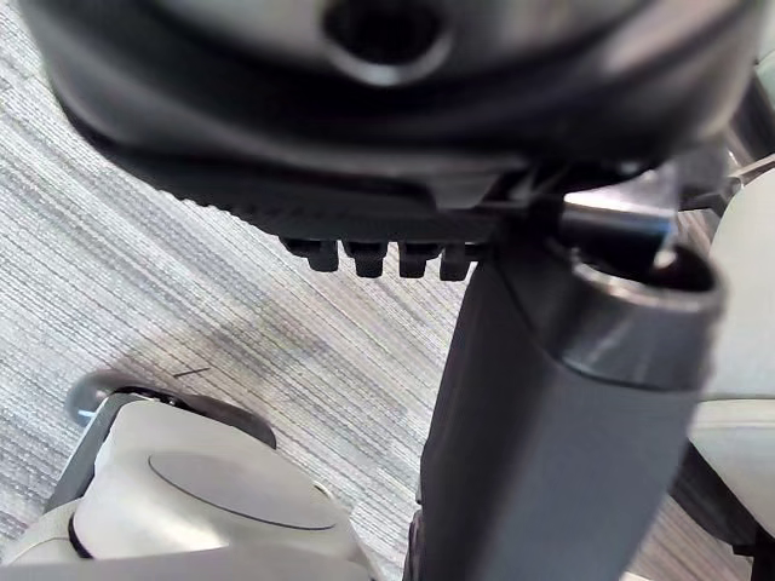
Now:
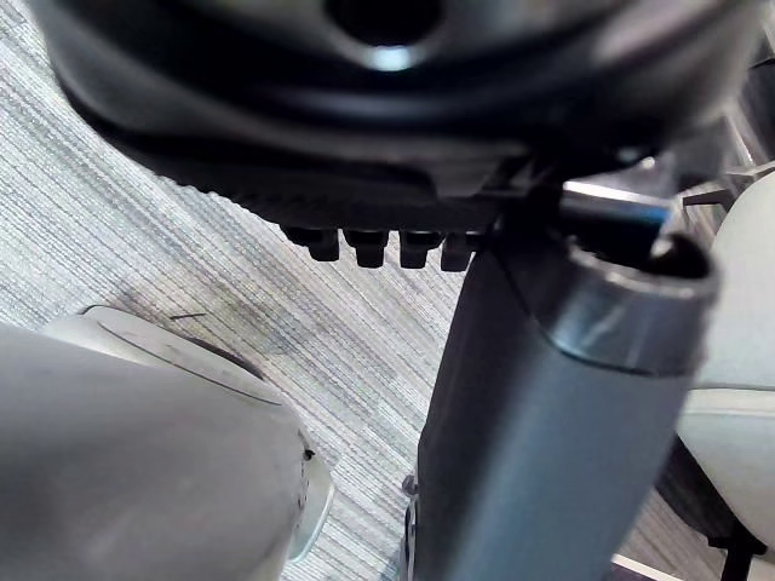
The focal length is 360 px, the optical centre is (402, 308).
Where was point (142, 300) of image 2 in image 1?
[143, 361]
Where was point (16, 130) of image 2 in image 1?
[6, 198]
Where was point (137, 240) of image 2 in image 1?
[136, 299]
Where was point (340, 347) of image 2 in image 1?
[348, 388]
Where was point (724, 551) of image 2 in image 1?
[750, 558]
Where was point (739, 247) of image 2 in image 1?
[738, 254]
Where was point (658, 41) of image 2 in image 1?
on the gripper
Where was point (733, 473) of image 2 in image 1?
[754, 484]
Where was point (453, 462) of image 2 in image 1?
on the gripper
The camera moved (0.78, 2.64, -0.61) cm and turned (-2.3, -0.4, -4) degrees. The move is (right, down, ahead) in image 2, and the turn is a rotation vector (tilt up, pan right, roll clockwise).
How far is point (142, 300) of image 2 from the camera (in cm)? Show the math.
In image 1: (143, 361)
Lens distortion: small
Without the rotation = (143, 361) rotated by (2.3, 0.4, 4) degrees = (145, 328)
Shift in y = 328 − 300 = 28 px
Pixels from centre = 328 − 308 = 20 px
Depth = (focal length × move down − pixels from centre × move ahead) / shift = (360 × 2.64 − 20 × (-0.61)) / 28 = (950.4 − (-12.2)) / 28 = 962.6 / 28 = 34.4 cm
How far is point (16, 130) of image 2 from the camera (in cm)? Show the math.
In image 1: (6, 198)
Lens distortion: too large to triangulate
Depth ≈ 32.0 cm
